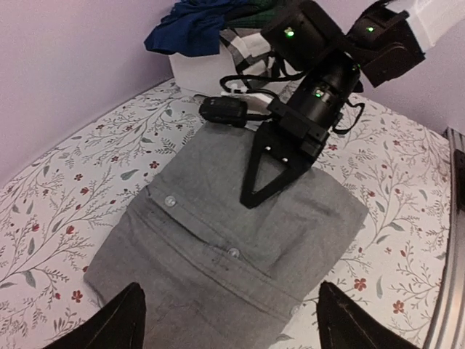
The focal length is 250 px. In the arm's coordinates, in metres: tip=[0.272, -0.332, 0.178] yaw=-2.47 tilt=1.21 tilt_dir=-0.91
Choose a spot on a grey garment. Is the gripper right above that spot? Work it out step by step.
Grey garment: at (218, 254)
Going straight down, the gripper lands at: (229, 334)
Error right in the image ≈ -0.011 m
Error up in the image ≈ 0.079 m
Image right, in the arm's axes = (cos(yaw), sin(yaw)) = (cos(-2.47), sin(-2.47)) = (-0.783, -0.622)
Image up, in the arm's axes = (-sin(yaw), cos(yaw)) = (0.622, -0.783)
Move = error right × image right + error up × image up = -0.011 × (-0.783, -0.622) + 0.079 × (0.622, -0.783) = (0.058, -0.055) m
New position = tip + move = (0.272, -0.332) + (0.058, -0.055) = (0.330, -0.387) m
Distance to move = √(0.058² + (-0.055)²) = 0.080 m
Lined up (within 0.02 m)? 0.080 ≥ 0.02, so no
